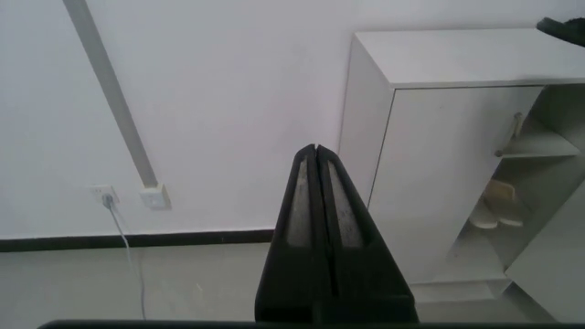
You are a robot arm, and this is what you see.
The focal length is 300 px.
Q1. Which is nearer to the camera, would you say: the cabinet at (x=439, y=137) or the surface at (x=118, y=273)?
A1. The cabinet at (x=439, y=137).

Q2. Is the surface at (x=394, y=96) further away from the camera than the surface at (x=196, y=101)? Answer yes or no.
A2. No.

Q3. What is the distance between the camera and the surface at (x=452, y=306) in cm?
A3. 110.0 centimetres.

Q4. How far off is the surface at (x=530, y=147) from whoever took this picture in cm?
A4. 76.3 centimetres.

Q5. Please compute the straight-line distance between the surface at (x=32, y=21) and the surface at (x=394, y=96). In cm, please.
A5. 82.3 centimetres.

Q6. For this image, determine the depth of the surface at (x=319, y=140). In cm, please.
A6. 95.2 centimetres.

Q7. Please report the distance between the lens and the surface at (x=32, y=21). In cm, please.
A7. 68.8 centimetres.

